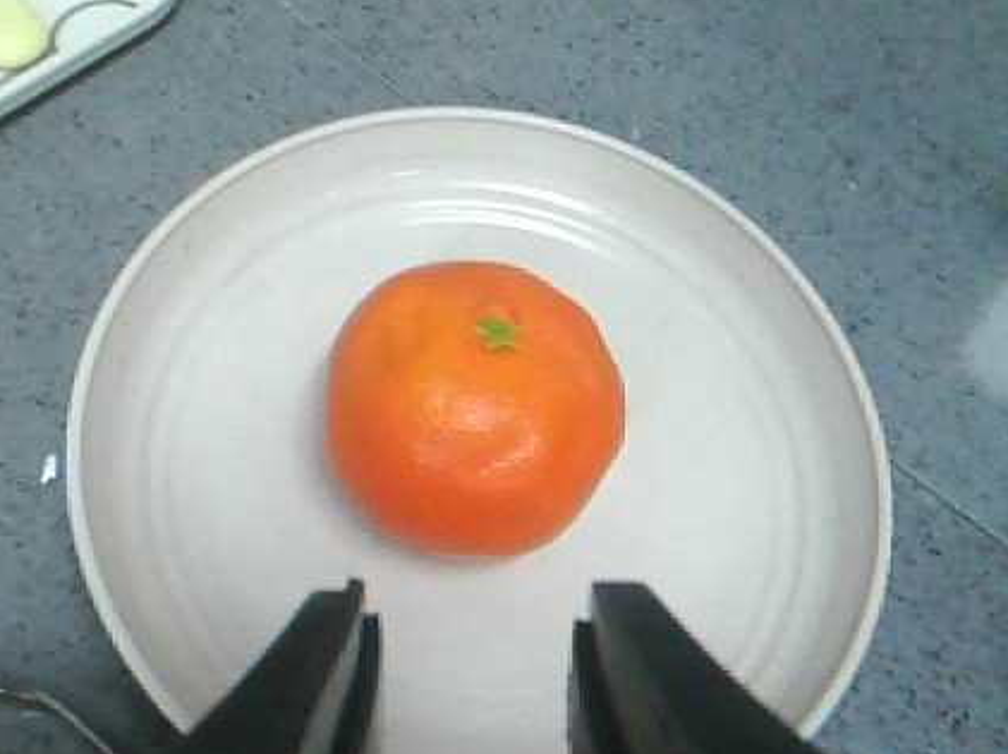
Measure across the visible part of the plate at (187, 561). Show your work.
Actual size: about 19.7 cm
Edges: (131, 670), (807, 285)
Apparent size = sqrt((807 - 131)^2 + (670 - 285)^2) = 778 px
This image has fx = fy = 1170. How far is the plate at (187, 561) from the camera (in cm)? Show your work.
Distance from the camera = focal length * actual size / apparent size = 1170 * 19.7 / 778 = 29.6 cm
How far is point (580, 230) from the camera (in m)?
0.341
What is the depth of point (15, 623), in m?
0.271
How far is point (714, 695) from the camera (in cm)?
9.2
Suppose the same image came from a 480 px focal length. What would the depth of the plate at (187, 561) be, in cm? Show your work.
Distance from the camera = focal length * actual size / apparent size = 480 * 19.7 / 778 = 12.2 cm
